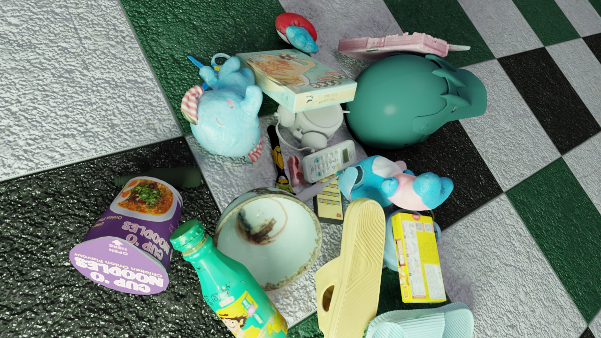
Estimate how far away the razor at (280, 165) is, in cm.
77.7
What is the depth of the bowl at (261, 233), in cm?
64.9
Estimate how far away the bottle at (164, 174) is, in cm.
65.0
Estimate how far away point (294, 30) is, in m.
0.867
